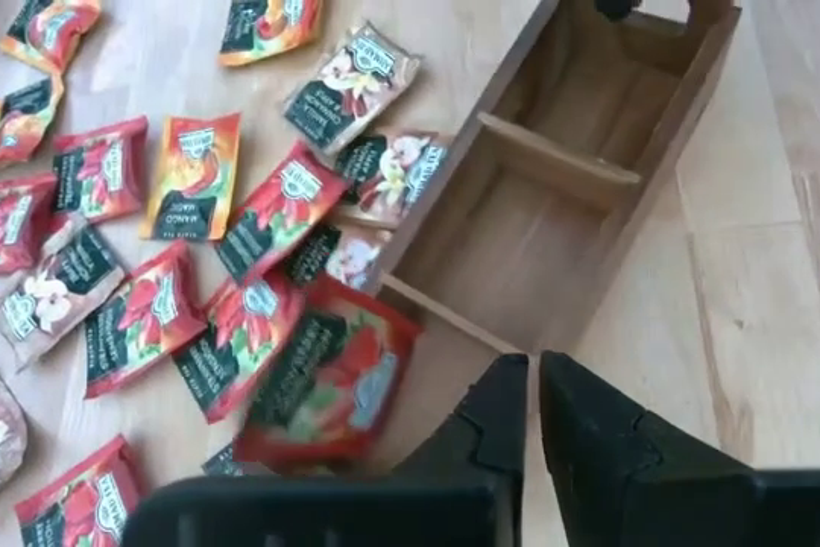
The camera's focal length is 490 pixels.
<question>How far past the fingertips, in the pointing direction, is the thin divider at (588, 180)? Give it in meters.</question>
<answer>Roughly 0.107 meters ahead of the tips.</answer>
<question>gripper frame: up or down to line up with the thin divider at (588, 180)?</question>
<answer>Go up.</answer>
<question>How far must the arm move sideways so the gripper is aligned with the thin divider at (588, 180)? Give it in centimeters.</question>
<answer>Something like 3.4 centimeters right.</answer>
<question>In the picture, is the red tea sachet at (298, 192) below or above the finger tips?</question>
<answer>The red tea sachet at (298, 192) appears above the finger tips in the picture.</answer>
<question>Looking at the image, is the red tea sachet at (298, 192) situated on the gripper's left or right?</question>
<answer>My answer: left.</answer>
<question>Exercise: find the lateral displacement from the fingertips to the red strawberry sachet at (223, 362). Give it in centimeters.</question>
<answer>Just about 13.9 centimeters left.</answer>
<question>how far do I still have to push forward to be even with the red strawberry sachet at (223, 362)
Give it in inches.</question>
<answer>Roughly 4.7 inches.</answer>
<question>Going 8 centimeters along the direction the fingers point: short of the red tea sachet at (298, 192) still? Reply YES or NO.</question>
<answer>YES</answer>
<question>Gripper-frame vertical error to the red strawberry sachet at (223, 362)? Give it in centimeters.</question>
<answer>Move the gripper 6.8 centimeters down.</answer>
